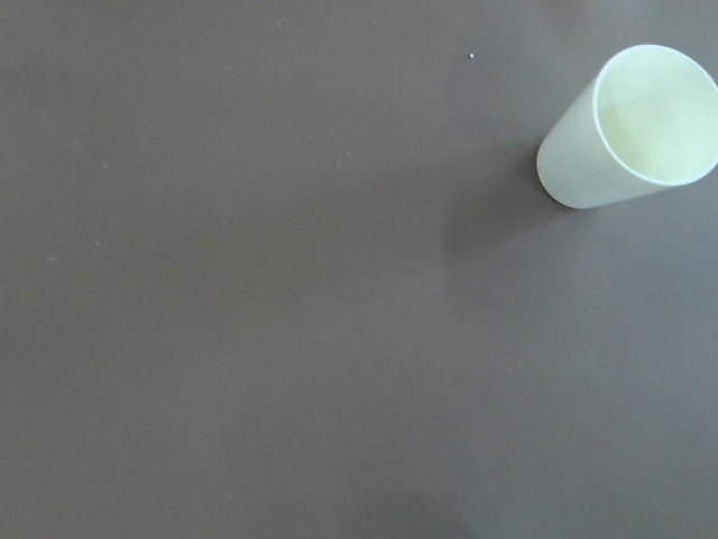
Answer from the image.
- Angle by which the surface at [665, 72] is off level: 83 degrees
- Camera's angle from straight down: 12 degrees
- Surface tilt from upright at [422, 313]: 90 degrees
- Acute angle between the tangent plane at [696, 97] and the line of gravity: 6 degrees
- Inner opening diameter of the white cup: 7 cm
